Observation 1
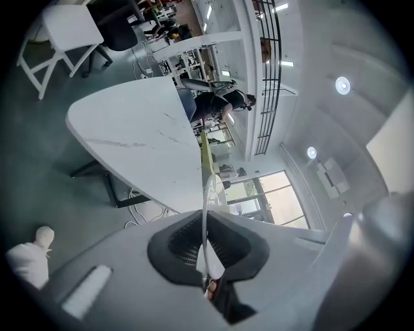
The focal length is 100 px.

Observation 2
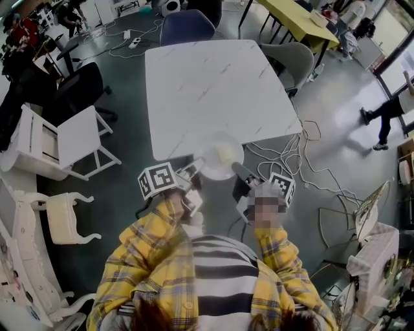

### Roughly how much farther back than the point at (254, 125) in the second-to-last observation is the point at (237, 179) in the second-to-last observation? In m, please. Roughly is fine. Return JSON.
{"result_m": 1.4}

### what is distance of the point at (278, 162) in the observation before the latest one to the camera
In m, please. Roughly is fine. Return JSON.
{"result_m": 4.7}

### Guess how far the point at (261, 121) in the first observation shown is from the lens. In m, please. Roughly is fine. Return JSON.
{"result_m": 3.5}

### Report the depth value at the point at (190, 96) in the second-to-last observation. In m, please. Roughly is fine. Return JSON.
{"result_m": 0.9}

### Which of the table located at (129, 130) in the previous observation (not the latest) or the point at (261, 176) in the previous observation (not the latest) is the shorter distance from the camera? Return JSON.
{"result": "table located at (129, 130) in the previous observation (not the latest)"}

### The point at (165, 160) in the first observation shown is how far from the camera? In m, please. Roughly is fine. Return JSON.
{"result_m": 0.3}

